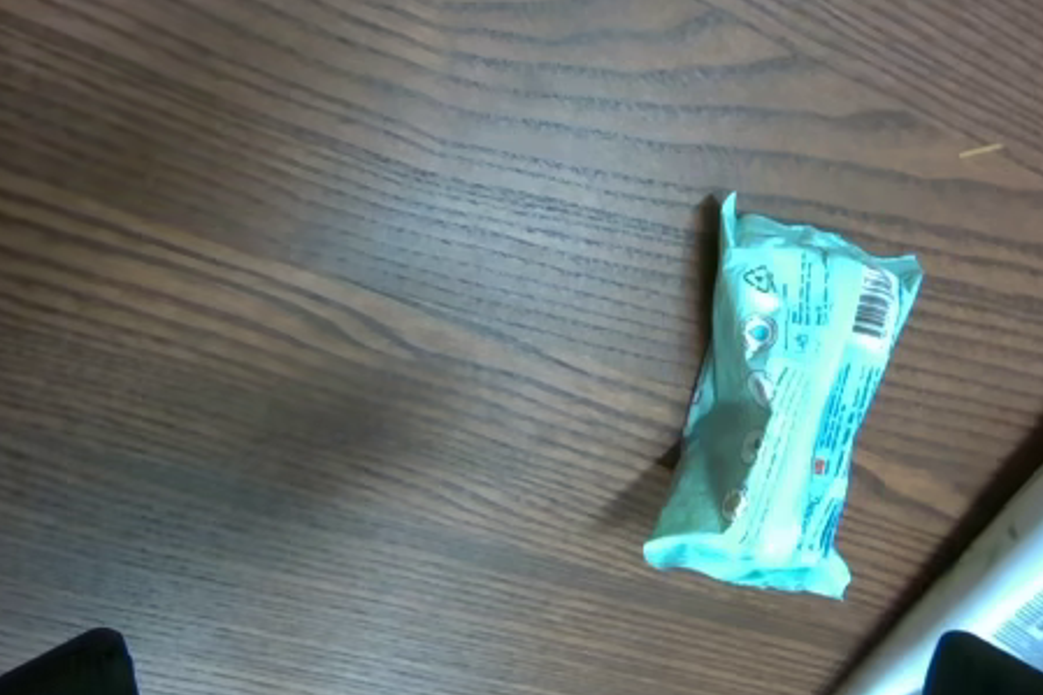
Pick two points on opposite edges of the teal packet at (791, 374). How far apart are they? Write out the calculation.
Physical size ≈ 12.2 cm
Endpoints: (743, 584), (824, 233)
Size in the image = √((824 − 743)² + (584 − 233)²) = 360 px
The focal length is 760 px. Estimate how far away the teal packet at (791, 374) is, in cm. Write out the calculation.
Distance from the camera = focal length × physical size ÷ size in the image = 760 × 12.2 ÷ 360 = 25.8 cm
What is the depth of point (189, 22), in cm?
20.9
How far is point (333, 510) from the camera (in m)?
0.249
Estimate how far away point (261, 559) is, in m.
0.247
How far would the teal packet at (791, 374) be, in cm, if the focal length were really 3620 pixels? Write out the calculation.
Distance from the camera = focal length × physical size ÷ size in the image = 3620 × 12.2 ÷ 360 = 122.7 cm
